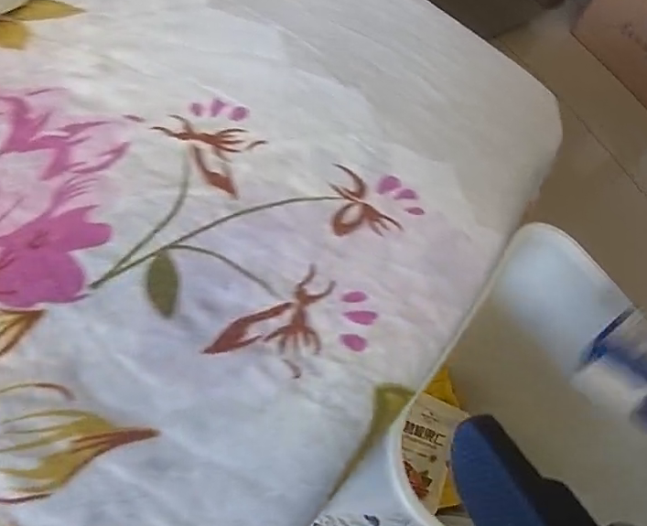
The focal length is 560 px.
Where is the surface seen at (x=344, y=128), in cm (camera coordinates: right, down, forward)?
(1.1, -6.4, 26.4)

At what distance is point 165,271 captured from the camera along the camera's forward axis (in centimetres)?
19.4

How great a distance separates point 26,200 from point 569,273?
1.106 ft

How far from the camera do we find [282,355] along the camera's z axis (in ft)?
0.64

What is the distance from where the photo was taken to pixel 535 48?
101.3 centimetres

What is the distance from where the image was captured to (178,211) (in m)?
0.21

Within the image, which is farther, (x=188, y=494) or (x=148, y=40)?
(x=148, y=40)

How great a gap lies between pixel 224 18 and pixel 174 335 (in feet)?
0.60

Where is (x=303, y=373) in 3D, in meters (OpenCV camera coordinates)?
(-0.006, 0.038, 0.192)

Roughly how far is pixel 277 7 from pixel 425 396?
333mm

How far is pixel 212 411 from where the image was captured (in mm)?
175

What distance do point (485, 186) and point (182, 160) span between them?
0.15 meters

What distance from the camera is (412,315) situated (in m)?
0.22

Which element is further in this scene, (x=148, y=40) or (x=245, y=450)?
(x=148, y=40)

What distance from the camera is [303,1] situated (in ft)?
1.03

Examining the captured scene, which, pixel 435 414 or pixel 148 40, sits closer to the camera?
pixel 148 40

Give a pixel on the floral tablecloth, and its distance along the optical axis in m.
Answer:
(77, 199), 0.196 m

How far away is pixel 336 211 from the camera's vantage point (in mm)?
235
